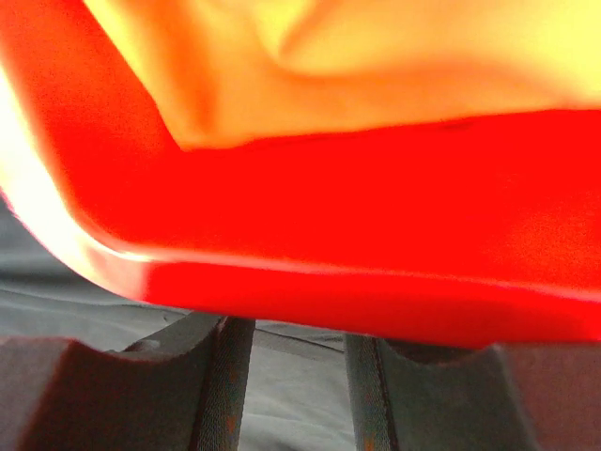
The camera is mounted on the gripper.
> Under 7.1 centimetres from the camera, pixel column 65, row 414? Return a boolean.
true
> Depth to pixel column 239, row 341, please. Use centimetres. Digits only.
10.4
> Pixel column 532, row 312 from pixel column 151, row 436, distance, in centimetres? Digits only.
6.4
> Camera-to-pixel column 532, row 312 range, in centimetres? Digits only.
6.1
> please estimate depth for pixel column 377, row 319
Use centimetres. Digits only.
6.8
> From where the camera sits, does pixel column 136, row 261 lie nearer than pixel column 151, row 436? Return a boolean.
false
